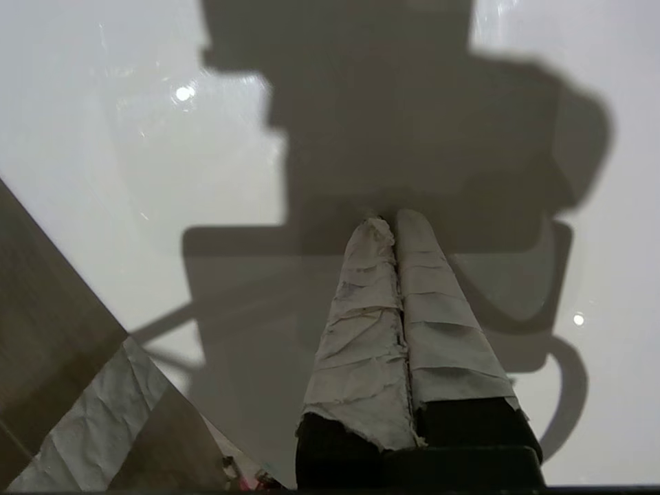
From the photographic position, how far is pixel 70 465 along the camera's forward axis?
15.37 inches

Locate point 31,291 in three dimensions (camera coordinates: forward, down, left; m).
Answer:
(0.533, 0.052, 0.350)

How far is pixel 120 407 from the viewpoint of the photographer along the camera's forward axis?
47.2cm

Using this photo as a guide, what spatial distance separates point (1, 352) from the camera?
0.47 meters

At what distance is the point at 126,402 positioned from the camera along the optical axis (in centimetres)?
48.3

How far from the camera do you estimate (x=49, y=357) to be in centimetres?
53.3

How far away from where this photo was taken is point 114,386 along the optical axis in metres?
0.47

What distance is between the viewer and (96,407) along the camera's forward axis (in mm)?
434

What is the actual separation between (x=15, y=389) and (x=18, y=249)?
0.521ft

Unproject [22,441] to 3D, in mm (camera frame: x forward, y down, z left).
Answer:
(471, 204, 322)

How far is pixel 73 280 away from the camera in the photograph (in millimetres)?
601

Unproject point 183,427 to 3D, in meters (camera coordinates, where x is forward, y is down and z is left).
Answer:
(0.769, 0.312, 0.251)

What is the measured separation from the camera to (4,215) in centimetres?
52.3
